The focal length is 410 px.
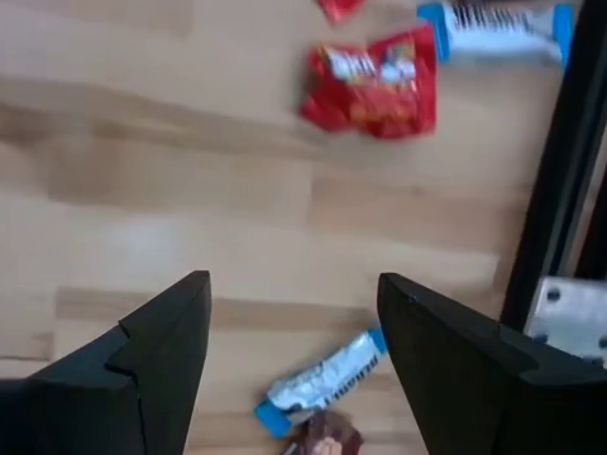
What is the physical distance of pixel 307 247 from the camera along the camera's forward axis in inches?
9.55

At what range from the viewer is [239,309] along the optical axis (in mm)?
238

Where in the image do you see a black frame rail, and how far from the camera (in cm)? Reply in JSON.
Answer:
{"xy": [573, 164], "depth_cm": 26.7}

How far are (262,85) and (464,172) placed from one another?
0.136m

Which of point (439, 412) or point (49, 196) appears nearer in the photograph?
point (439, 412)

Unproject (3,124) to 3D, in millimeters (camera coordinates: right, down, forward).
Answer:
(-143, -49, 183)

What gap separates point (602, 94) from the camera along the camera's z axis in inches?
10.25

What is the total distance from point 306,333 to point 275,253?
55mm

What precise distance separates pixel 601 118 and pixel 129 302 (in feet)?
0.981

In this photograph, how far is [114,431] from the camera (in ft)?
0.167

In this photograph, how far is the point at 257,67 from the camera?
21.3 centimetres

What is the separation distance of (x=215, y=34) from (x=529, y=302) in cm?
25.1

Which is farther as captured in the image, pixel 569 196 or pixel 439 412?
pixel 569 196

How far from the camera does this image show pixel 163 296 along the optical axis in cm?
8.7

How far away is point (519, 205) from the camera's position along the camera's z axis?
0.920 ft

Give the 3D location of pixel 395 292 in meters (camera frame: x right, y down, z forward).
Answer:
(0.021, 0.015, 0.097)

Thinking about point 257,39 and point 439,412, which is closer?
point 439,412

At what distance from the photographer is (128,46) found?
0.193 meters

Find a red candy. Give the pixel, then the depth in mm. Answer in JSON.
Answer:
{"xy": [372, 87], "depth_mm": 211}
